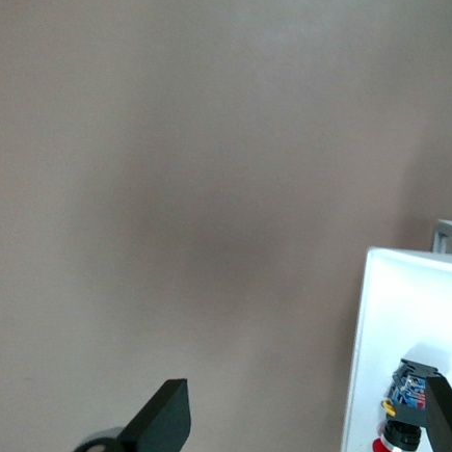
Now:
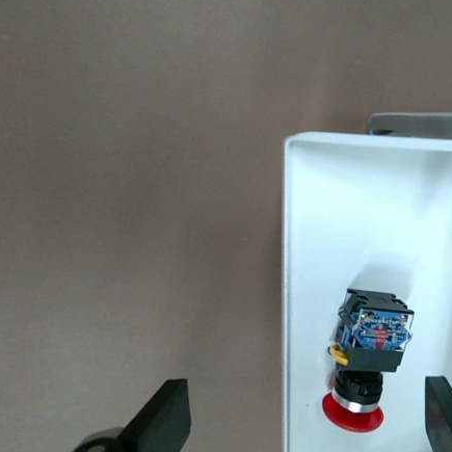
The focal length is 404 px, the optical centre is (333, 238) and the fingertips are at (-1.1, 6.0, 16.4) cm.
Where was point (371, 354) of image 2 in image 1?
[413, 411]
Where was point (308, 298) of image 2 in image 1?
[371, 362]
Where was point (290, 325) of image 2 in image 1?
[356, 378]
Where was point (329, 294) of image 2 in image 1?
[388, 361]
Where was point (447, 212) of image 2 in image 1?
out of view
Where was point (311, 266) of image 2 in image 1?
[376, 338]
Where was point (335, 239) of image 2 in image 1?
[396, 321]
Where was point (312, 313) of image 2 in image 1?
[373, 373]
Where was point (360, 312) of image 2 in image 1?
[407, 377]
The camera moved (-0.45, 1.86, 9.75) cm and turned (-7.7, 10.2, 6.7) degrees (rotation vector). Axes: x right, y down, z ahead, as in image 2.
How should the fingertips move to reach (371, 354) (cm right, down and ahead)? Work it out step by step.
Match in image 1: (413, 411)
Lens distortion: small, but the parallax is too slight for a reliable depth
Depth ~ 22.8 cm
Right of the camera = (x - centre x) * depth / focal length = (371 - 333) * 22.8 / 404 = 2.1 cm
Down from the camera = (y - centre y) * depth / focal length = (354 - 238) * 22.8 / 404 = 6.5 cm
Offset = (right, down, depth) - fingertips = (2.1, 6.5, 22.8) - (-1.1, 6.0, 16.4) = (3.2, 0.5, 6.4) cm
Between the fingers? no
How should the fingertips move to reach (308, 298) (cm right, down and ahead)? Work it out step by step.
Match in image 1: (371, 362)
Lens distortion: small
Without the rotation = (371, 362) rotated by (7.7, -10.2, -6.7) degrees = (310, 303)
Parallax in y = 303 - 298 = 5 px, too small to triangulate
Depth ~ 23.6 cm
Right of the camera = (x - centre x) * depth / focal length = (308 - 333) * 23.6 / 404 = -1.5 cm
Down from the camera = (y - centre y) * depth / focal length = (298 - 238) * 23.6 / 404 = 3.5 cm
Offset = (right, down, depth) - fingertips = (-1.5, 3.5, 23.6) - (-1.1, 6.0, 16.4) = (-0.4, -2.5, 7.2) cm
Between the fingers? no
